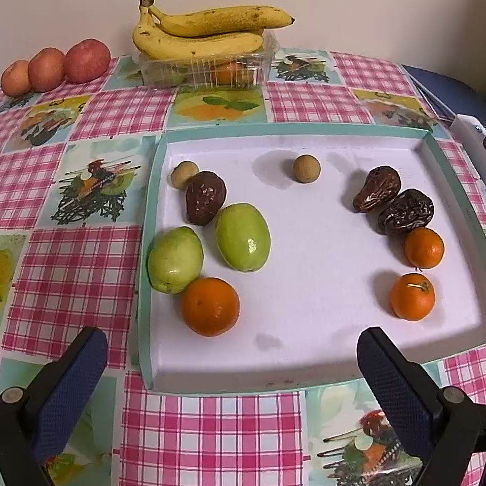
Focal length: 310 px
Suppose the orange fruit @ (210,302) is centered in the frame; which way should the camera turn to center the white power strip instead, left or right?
right

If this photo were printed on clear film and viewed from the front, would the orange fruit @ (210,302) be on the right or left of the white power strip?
left

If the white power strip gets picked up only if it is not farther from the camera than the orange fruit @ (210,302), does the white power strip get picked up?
no

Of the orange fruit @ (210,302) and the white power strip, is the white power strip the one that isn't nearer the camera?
yes

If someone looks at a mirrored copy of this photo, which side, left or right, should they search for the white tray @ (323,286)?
left

